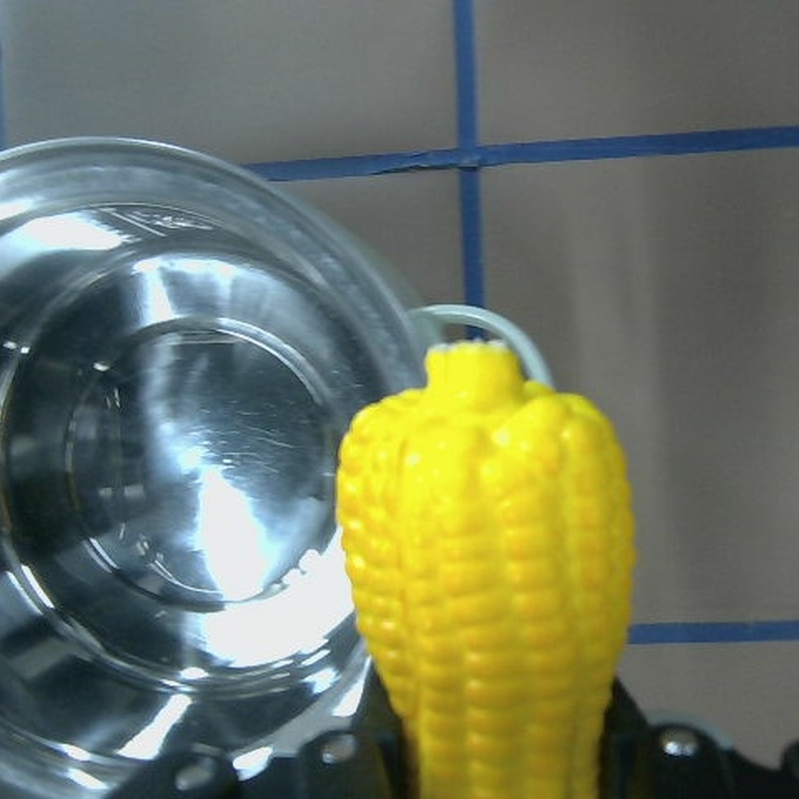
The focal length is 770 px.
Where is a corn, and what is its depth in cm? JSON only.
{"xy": [483, 491], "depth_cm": 11.5}
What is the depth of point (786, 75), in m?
0.36
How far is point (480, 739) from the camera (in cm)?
12.1
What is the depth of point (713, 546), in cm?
37.1
